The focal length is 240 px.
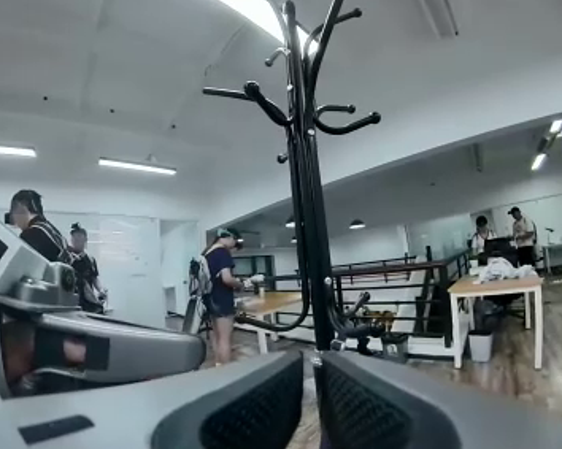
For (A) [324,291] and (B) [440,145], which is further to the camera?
(B) [440,145]

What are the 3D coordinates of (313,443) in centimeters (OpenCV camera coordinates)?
(16.9, 136.2, 114.5)

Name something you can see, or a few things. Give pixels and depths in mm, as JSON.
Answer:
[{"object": "stand", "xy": [307, 184], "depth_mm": 375}]

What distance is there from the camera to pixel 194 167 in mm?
5154

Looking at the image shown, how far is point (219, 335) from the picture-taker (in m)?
2.298

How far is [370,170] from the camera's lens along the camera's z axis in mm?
2767

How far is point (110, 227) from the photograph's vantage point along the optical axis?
427.5cm

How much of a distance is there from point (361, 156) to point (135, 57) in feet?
10.417

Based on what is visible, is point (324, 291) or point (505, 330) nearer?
point (324, 291)

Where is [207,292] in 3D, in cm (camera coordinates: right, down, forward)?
(-74.5, 67.4, 230.4)

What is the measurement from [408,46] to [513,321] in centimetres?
367.3

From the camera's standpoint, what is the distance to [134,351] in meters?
0.127

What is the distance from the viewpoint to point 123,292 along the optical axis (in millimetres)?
4153

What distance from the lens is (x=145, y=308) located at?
14.132 feet

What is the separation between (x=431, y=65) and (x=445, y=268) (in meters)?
2.247

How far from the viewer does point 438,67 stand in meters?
2.039

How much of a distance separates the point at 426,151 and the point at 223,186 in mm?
3791

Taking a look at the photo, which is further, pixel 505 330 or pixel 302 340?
pixel 302 340
